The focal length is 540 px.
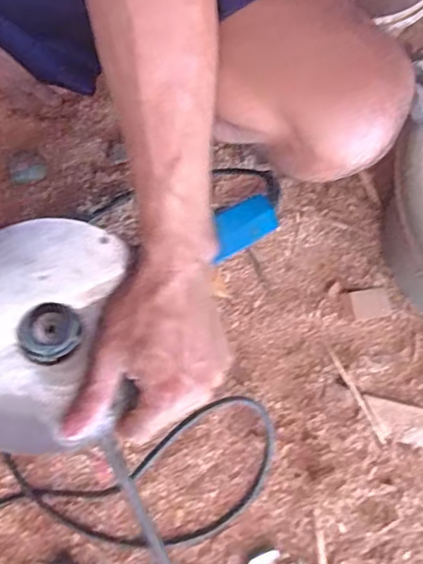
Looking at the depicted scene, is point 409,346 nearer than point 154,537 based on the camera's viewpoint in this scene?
No

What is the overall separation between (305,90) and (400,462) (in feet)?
1.353

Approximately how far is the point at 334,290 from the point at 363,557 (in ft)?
0.819

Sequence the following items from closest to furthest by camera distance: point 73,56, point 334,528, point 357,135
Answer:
point 357,135, point 73,56, point 334,528

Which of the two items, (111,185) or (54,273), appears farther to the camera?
(111,185)

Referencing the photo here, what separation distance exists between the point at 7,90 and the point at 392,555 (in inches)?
24.51

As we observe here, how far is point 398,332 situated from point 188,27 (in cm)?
40.5

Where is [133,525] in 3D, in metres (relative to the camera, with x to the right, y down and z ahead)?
(-0.077, 0.230, 0.569)

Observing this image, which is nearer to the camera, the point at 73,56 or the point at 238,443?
the point at 73,56

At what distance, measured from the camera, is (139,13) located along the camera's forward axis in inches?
11.69

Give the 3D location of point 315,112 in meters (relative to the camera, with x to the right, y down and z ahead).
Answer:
(0.064, -0.106, 0.327)

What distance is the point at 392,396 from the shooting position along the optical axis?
1.915 ft

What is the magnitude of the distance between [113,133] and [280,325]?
0.277 m

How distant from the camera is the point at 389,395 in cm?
58.4

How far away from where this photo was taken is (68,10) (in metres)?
0.375

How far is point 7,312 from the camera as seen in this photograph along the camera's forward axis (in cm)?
36.2

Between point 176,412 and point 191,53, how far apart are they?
0.226 m

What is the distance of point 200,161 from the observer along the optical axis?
34.2 centimetres

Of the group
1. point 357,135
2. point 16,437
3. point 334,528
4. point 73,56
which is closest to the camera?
point 357,135

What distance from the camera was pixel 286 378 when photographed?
585 millimetres

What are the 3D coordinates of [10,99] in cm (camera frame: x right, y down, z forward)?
(-22.9, -21.0, 58.0)

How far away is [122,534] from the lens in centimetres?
56.6

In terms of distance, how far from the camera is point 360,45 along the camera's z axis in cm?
32.3
